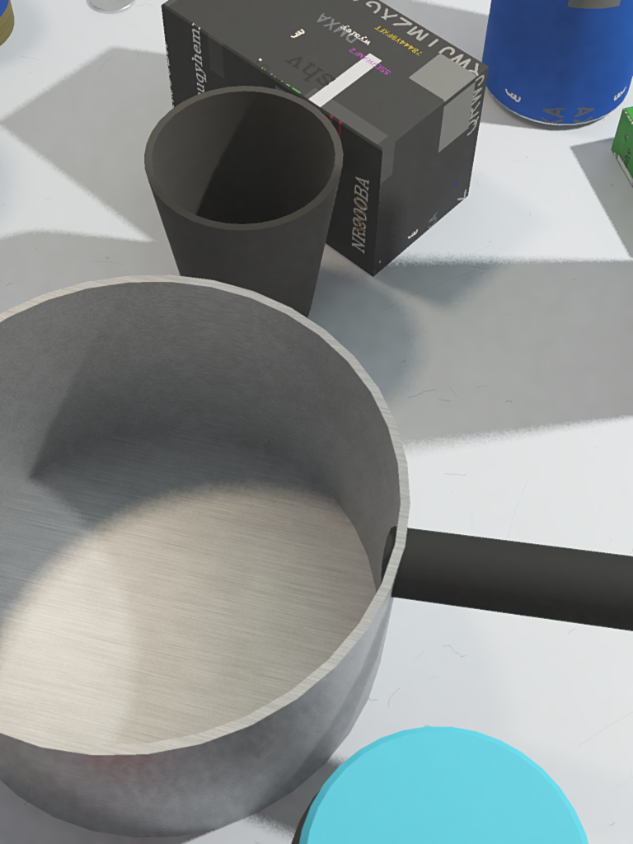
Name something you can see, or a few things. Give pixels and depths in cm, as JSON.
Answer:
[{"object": "cup", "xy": [247, 182], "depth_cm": 53.2}]

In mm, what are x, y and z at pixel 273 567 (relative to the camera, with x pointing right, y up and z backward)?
(-16, -55, -478)

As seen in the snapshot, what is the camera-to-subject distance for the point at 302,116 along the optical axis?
49.7 cm

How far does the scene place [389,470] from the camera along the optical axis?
0.413 m

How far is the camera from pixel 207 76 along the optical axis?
0.551 meters

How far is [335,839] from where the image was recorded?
0.301 m

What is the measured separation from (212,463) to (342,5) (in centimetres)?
20.6

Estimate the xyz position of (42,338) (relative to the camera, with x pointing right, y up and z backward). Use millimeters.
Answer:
(-97, 30, -445)

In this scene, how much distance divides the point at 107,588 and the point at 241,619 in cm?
5.2

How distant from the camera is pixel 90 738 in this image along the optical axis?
0.442 m

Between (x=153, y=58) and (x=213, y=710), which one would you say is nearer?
(x=213, y=710)

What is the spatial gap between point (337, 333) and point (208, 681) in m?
0.166

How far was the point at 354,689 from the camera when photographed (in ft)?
1.329

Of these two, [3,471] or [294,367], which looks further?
[3,471]

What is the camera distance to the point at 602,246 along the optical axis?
1.876 feet

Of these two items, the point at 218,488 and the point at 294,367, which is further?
the point at 218,488

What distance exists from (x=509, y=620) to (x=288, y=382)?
0.399 ft

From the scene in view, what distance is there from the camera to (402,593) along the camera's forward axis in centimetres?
38.4
